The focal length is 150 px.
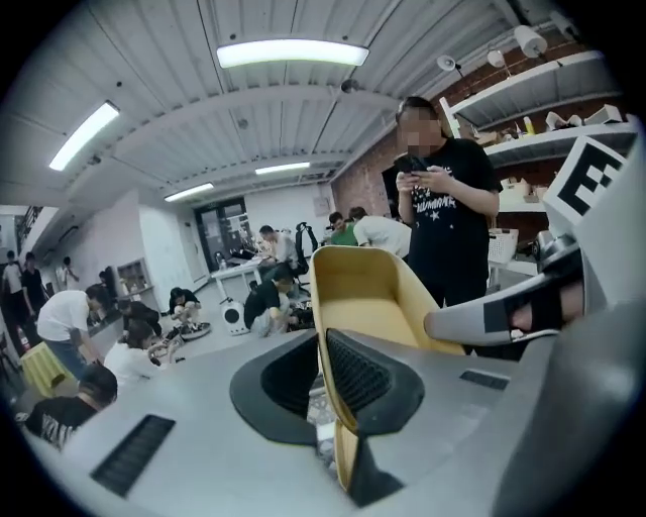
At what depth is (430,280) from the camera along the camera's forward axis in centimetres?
58.7

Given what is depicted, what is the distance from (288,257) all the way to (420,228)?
188.3 centimetres

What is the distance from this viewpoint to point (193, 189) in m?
2.463

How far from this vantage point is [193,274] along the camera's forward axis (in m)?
3.525

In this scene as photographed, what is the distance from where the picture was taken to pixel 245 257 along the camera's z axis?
7.519ft

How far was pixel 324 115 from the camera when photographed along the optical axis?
1.999 meters

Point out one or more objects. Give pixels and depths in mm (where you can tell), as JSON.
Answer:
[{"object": "tub", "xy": [368, 294]}, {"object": "black shirt", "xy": [449, 217], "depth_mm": 473}]

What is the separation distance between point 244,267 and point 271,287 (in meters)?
0.624

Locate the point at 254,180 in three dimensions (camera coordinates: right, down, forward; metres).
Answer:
(-1.747, -2.007, 3.587)

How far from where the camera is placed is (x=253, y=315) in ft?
4.372

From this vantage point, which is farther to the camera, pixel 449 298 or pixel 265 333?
pixel 265 333

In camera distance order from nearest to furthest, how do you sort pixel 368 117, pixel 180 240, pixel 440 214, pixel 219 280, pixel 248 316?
1. pixel 440 214
2. pixel 248 316
3. pixel 219 280
4. pixel 368 117
5. pixel 180 240

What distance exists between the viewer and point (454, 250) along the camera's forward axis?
0.481 meters

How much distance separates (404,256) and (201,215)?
5.443 m

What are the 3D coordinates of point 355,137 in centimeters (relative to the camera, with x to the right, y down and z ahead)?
(76.6, -262.6, 282.8)

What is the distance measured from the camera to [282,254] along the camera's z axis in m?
2.171

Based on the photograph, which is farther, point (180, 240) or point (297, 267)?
point (180, 240)

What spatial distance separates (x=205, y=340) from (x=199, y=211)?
4.273 meters
